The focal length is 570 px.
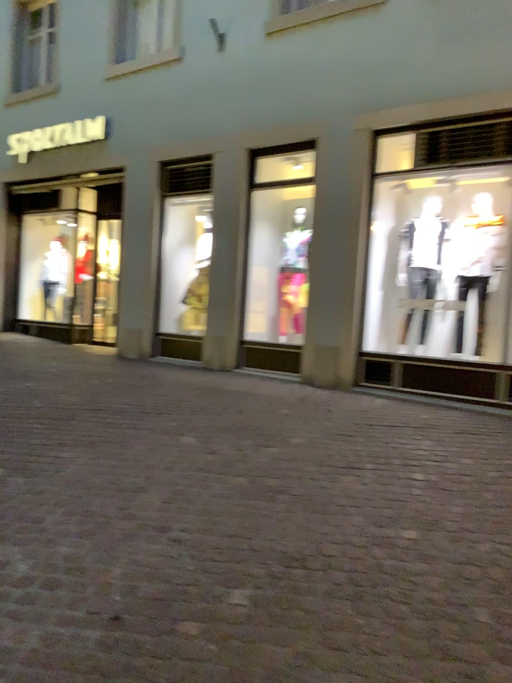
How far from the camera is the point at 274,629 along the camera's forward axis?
2012mm

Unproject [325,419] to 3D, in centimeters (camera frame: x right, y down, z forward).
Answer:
(58, 70, 463)

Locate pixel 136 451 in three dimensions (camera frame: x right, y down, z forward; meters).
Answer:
(-0.79, 0.78, 3.76)

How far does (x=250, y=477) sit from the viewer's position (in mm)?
3375

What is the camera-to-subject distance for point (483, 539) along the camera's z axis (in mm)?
2713

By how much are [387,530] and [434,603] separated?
58 centimetres

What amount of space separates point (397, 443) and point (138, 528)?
6.76ft

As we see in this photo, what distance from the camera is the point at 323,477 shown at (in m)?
3.40

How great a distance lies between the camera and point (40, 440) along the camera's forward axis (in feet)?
12.6

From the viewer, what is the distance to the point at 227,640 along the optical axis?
195 cm

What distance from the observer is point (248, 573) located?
2.36m

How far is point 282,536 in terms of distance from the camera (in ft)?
8.82

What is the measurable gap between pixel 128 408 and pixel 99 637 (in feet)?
9.41

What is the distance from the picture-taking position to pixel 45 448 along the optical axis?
3717mm

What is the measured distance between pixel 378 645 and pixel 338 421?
2.65 metres

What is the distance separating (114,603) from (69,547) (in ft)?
1.65

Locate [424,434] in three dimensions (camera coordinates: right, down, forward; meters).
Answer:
(1.27, 0.76, 4.25)
